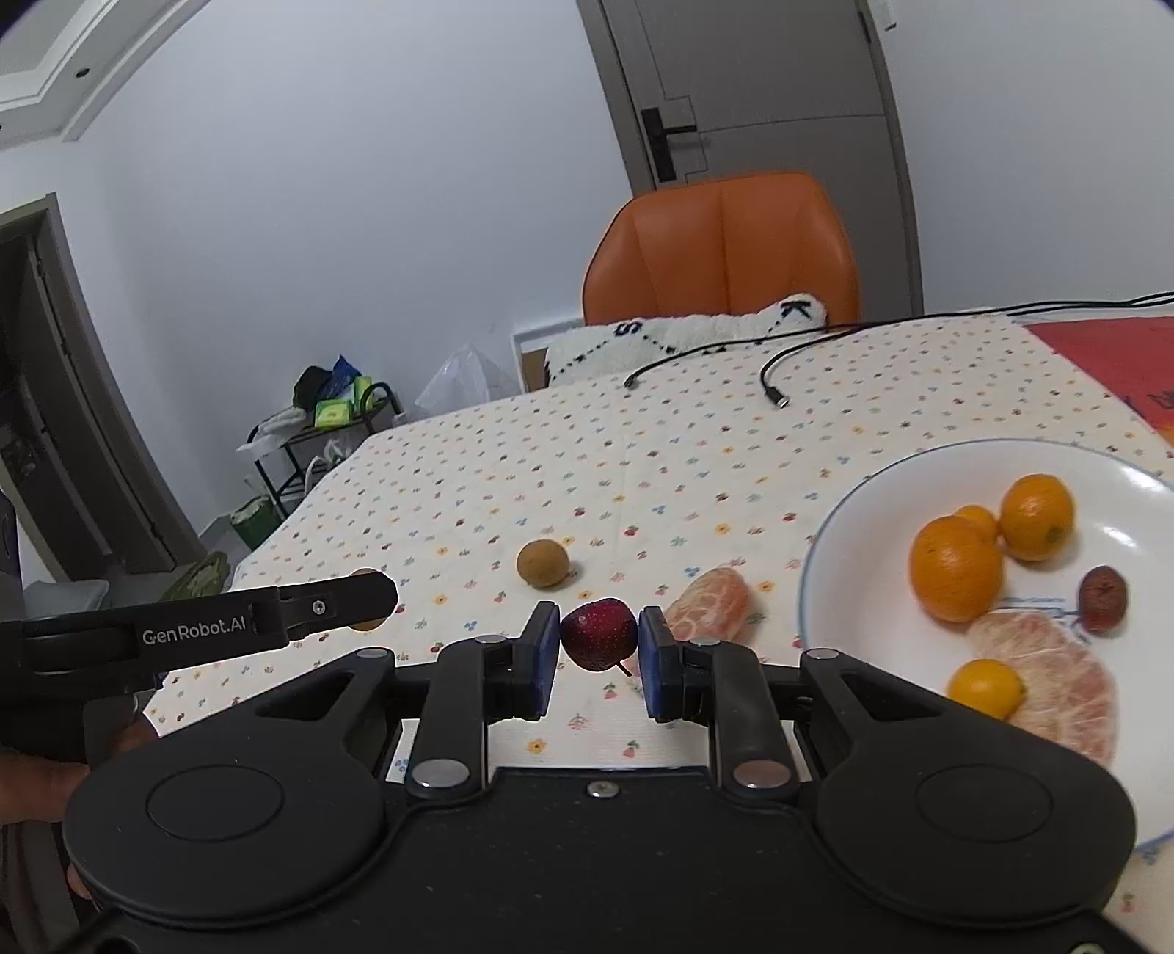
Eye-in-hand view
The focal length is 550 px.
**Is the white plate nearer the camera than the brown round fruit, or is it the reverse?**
the white plate

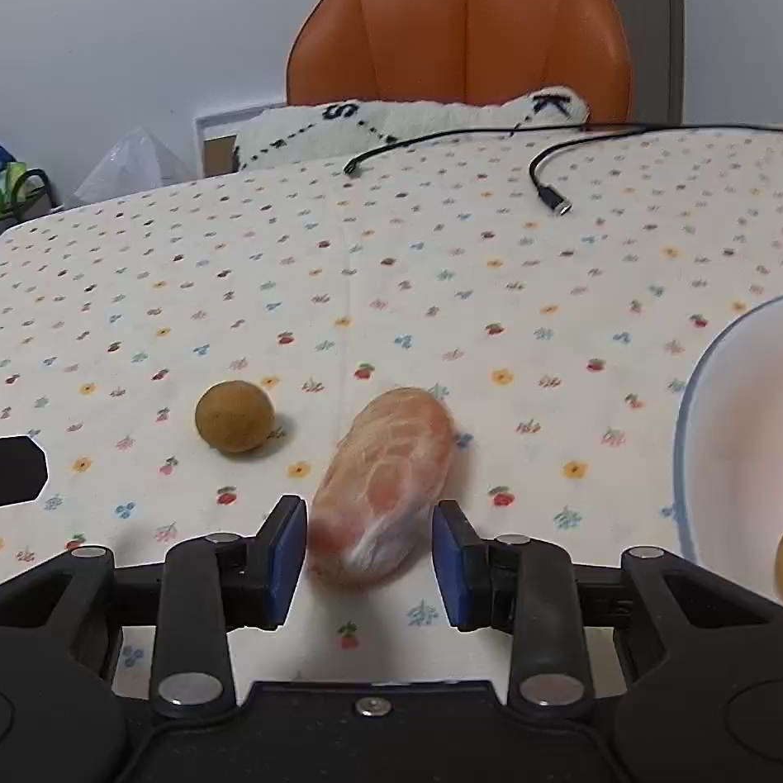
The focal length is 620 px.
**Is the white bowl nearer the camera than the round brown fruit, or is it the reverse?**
the white bowl

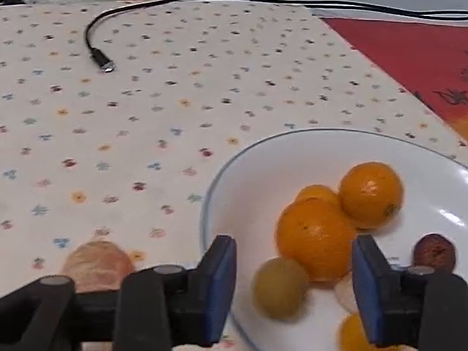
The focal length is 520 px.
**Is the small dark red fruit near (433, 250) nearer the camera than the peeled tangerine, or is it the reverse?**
the peeled tangerine

